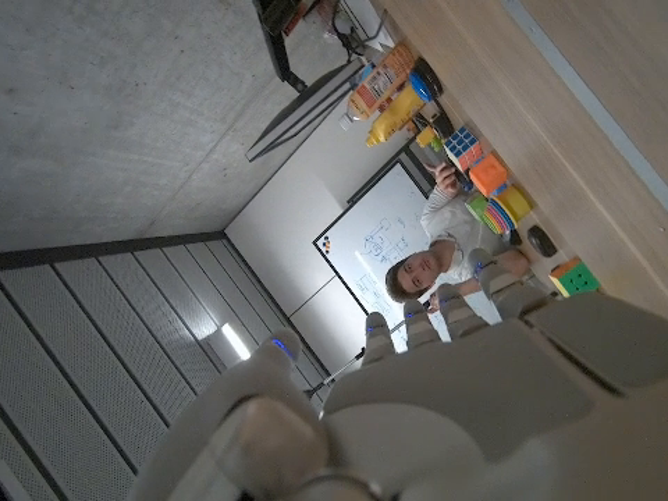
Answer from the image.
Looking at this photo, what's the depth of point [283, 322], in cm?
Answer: Around 252.2 centimeters.
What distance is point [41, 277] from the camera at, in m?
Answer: Around 1.411 meters.
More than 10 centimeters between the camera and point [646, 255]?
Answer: Yes.
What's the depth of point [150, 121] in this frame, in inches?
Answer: Around 53.6 inches.
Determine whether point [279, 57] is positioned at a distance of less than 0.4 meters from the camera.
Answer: No.
